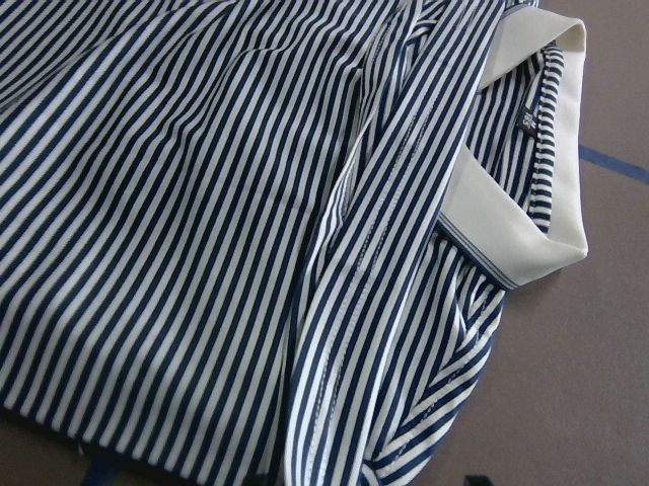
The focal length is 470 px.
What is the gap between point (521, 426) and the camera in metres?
0.203

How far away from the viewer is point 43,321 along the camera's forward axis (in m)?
0.178

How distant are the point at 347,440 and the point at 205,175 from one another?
0.131m

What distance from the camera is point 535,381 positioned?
21.3 cm

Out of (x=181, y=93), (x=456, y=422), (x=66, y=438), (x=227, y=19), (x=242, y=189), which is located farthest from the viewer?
(x=227, y=19)

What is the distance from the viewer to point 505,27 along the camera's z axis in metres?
0.294

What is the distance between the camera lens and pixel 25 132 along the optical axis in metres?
0.210

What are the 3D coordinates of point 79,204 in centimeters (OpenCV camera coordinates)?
(-10.9, -1.7, 20.7)

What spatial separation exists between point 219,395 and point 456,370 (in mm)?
99

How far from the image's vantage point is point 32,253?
0.190 meters

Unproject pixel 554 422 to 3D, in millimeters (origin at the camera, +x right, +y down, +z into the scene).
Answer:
(101, 80, 207)

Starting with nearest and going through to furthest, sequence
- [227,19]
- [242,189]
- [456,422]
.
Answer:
1. [456,422]
2. [242,189]
3. [227,19]

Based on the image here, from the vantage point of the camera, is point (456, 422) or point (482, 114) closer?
point (456, 422)

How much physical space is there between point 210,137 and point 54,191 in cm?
7.3

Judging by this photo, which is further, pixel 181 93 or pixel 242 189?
pixel 181 93

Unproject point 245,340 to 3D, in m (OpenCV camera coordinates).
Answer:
(-0.033, 0.041, 0.192)

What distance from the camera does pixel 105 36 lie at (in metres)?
0.253

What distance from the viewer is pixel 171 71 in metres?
0.248

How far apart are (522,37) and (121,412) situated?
0.298 metres

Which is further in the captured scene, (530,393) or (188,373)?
(530,393)

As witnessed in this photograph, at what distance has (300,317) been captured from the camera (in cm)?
19.6

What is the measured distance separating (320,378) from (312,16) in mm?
205

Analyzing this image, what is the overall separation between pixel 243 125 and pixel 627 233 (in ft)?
0.708
